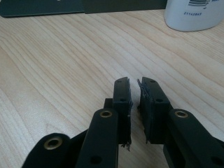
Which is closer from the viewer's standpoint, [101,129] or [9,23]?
[101,129]

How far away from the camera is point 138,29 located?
14.6cm

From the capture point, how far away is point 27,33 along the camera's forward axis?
6.23 inches

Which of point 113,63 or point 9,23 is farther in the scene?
point 9,23

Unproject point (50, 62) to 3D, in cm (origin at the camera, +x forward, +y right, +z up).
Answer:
(13.8, -5.5, 1.9)

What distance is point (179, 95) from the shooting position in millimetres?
111

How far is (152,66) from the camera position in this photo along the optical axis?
125 mm

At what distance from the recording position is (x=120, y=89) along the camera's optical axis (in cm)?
8.3

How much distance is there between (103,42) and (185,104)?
0.288 ft

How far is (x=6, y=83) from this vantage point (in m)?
0.133

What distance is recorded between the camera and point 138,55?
0.131 meters

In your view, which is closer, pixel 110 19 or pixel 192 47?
pixel 192 47

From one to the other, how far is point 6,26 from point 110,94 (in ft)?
0.454

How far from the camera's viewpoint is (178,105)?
0.108m

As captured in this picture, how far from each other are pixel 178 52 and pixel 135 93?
0.058 meters

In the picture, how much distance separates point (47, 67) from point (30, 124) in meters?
0.050

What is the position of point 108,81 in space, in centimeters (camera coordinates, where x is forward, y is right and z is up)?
(12.3, -0.2, 0.2)

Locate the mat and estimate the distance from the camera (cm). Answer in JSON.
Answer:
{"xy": [76, 7], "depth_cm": 16.6}
